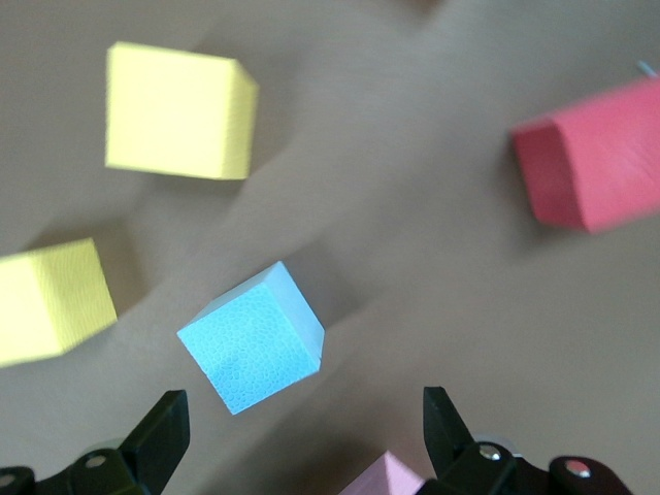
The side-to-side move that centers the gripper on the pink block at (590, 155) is 5.5 in to the right.
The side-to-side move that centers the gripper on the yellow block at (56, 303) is 5.9 in to the left.
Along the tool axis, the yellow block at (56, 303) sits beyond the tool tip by 2.9 in.
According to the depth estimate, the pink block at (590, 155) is 7.8 in from the camera.
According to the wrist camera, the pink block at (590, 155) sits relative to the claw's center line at 4.0 in up.
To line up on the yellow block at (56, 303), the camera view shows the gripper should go up.
